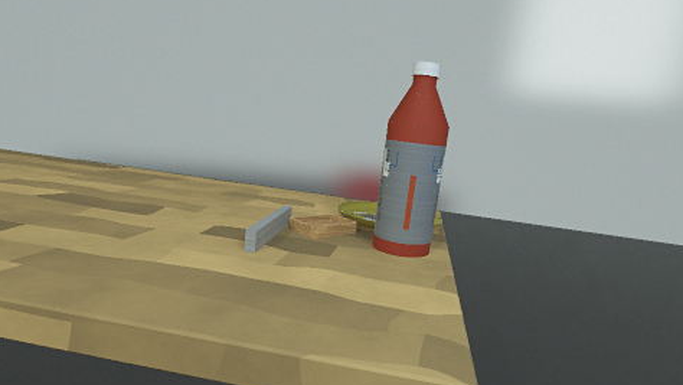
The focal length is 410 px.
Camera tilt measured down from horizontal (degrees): 9
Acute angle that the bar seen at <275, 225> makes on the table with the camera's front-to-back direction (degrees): 7
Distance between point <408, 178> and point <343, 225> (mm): 118
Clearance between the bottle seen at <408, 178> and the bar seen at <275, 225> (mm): 113
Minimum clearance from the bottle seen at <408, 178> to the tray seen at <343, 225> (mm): 39
